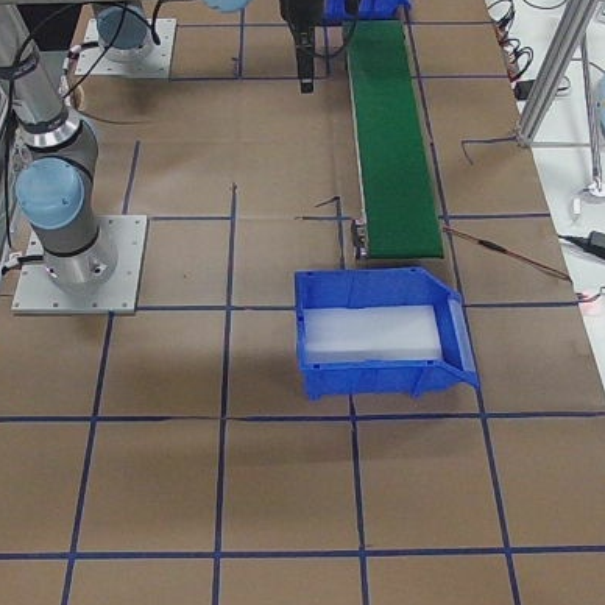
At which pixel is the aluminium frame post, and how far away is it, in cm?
(580, 7), 110.9 cm
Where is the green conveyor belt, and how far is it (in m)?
(398, 195), 1.236 m
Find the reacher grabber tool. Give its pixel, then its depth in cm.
(596, 187), 142.0 cm
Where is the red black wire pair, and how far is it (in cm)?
(488, 245), 125.5 cm
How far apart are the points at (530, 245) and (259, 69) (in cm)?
85.6
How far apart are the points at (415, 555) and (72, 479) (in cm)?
59.9
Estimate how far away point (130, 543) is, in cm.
95.6
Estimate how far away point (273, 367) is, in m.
1.11
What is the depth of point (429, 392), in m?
1.08
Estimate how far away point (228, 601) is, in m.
0.91
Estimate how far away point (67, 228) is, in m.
1.06
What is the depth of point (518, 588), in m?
0.91
